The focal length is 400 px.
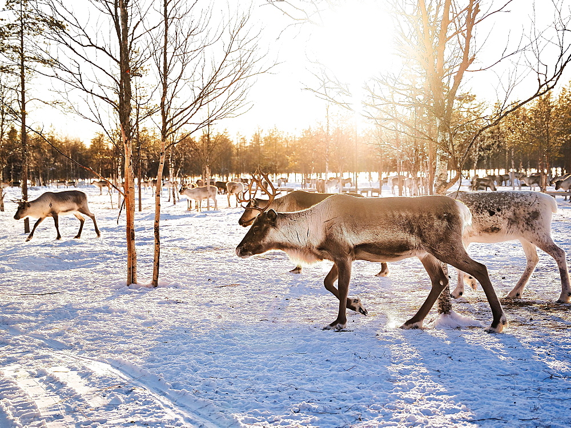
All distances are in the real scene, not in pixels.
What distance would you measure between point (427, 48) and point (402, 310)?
357 centimetres

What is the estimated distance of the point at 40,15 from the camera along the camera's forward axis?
600 centimetres

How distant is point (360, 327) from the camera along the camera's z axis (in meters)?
4.91

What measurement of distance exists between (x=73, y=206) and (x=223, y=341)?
39.6 ft

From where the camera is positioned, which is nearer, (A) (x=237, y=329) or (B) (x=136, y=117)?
(A) (x=237, y=329)

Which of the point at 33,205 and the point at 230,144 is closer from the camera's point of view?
the point at 33,205

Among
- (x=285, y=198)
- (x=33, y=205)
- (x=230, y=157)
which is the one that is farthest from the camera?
(x=230, y=157)

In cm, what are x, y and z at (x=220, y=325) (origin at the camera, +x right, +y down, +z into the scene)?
(-81, 140, 504)

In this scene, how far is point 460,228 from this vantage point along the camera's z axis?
4.86 m

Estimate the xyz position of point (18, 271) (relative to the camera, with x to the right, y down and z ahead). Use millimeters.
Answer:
(-5464, 1180, 8258)

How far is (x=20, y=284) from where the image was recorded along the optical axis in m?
7.25

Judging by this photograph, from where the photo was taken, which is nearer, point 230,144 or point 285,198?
point 285,198

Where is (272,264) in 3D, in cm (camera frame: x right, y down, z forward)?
(-30, 113, 911)

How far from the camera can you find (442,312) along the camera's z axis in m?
5.17

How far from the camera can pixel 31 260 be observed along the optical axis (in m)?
9.03

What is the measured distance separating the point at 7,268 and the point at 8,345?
16.0 ft

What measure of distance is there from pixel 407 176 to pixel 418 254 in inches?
1949

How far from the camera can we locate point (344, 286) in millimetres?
4961

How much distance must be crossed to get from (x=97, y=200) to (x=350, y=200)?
34.5 meters

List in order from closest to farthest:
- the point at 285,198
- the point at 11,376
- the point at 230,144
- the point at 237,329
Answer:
1. the point at 11,376
2. the point at 237,329
3. the point at 285,198
4. the point at 230,144

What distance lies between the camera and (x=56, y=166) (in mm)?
76562

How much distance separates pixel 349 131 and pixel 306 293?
38.3m

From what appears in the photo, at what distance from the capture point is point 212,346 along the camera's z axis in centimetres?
435
